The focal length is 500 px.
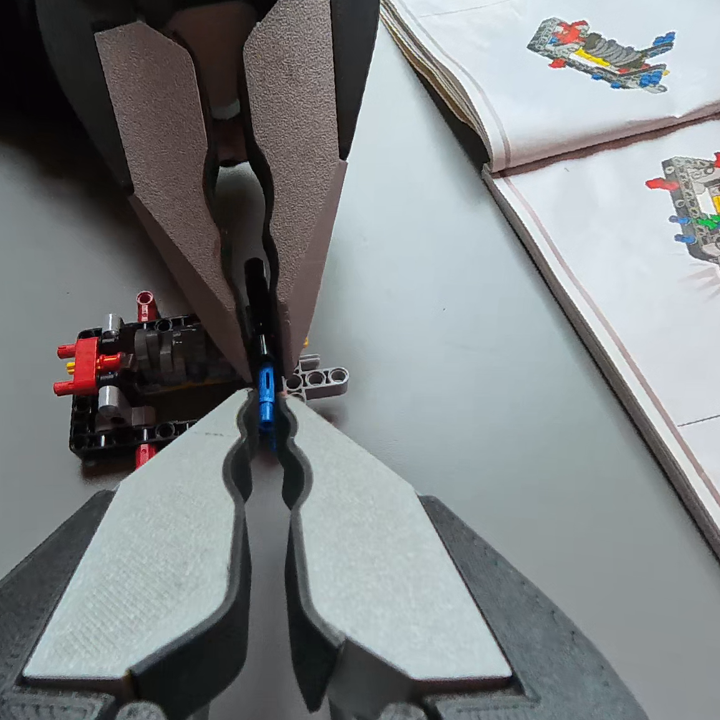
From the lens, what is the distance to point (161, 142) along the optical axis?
5.72 inches

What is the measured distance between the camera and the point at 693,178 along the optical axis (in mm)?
248

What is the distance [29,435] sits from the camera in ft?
0.58

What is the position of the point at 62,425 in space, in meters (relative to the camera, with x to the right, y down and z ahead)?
(-0.120, 0.026, 0.181)

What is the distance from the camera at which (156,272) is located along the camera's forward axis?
0.743ft

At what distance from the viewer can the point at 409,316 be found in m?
0.21

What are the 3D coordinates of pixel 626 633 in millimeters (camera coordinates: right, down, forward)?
(74, 80, 149)

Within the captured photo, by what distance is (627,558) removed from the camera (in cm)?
16.2

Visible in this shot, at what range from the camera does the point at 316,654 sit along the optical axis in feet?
0.21

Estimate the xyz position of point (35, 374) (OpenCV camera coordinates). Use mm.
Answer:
(-139, 6, 194)

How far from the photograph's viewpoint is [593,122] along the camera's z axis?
0.26 metres

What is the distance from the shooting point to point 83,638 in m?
0.06

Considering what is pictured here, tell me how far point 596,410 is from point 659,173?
0.12m
